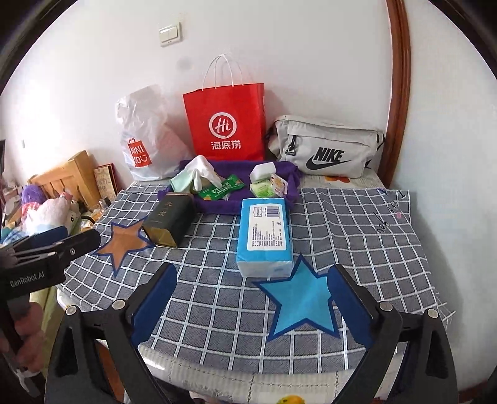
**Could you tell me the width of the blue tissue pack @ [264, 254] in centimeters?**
8.8 centimetres.

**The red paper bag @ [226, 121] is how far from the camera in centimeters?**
52.2 centimetres.

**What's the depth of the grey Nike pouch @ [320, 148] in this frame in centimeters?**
51.9 centimetres.

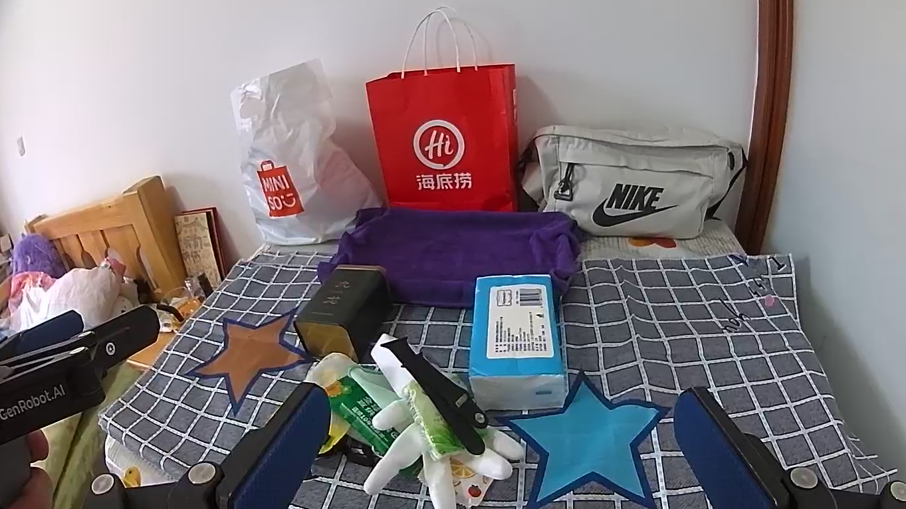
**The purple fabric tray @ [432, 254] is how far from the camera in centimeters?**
65.1 centimetres.

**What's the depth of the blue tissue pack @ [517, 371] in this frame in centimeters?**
37.2 centimetres.

